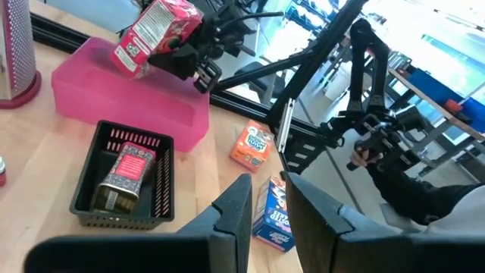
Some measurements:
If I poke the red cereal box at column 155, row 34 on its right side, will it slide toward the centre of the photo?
no
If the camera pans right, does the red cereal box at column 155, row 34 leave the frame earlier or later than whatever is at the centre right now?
earlier
